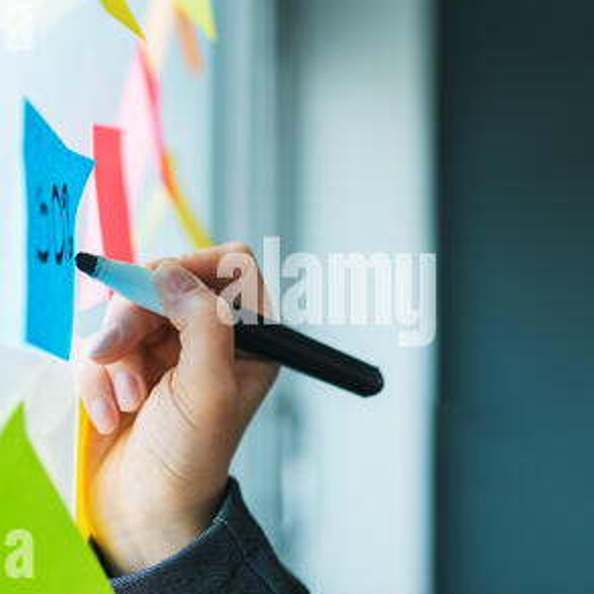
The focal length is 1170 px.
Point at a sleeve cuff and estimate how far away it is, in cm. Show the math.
Pixel: (217, 564)
Edge pixels: (112, 586), (274, 554)
Apparent span = √((274 - 112)² + (586 - 554)²) = 165 px
Actual span ≈ 6.9 cm
Distance from the camera = focal length · actual span / apparent span = 1170 · 6.9 / 165 = 48.9 cm
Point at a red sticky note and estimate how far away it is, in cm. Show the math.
Pixel: (112, 195)
Edge pixels: (102, 126), (120, 260)
Apparent span = √((120 - 102)² + (260 - 126)²) = 135 px
Actual span ≈ 5.7 cm
Distance from the camera = focal length · actual span / apparent span = 1170 · 5.7 / 135 = 49.4 cm
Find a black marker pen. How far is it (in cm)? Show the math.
Pixel: (248, 331)
Edge pixels: (78, 258), (382, 388)
Apparent span = √((382 - 78)² + (388 - 258)²) = 331 px
Actual span ≈ 14.1 cm
Distance from the camera = focal length · actual span / apparent span = 1170 · 14.1 / 331 = 49.8 cm
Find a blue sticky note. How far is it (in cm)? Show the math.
Pixel: (51, 234)
Edge pixels: (29, 102), (51, 353)
Apparent span = √((51 - 29)² + (353 - 102)²) = 252 px
Actual span ≈ 8.6 cm
Distance from the camera = focal length · actual span / apparent span = 1170 · 8.6 / 252 = 39.9 cm
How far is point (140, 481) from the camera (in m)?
0.473
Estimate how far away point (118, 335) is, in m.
0.462
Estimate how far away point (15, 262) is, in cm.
38.7
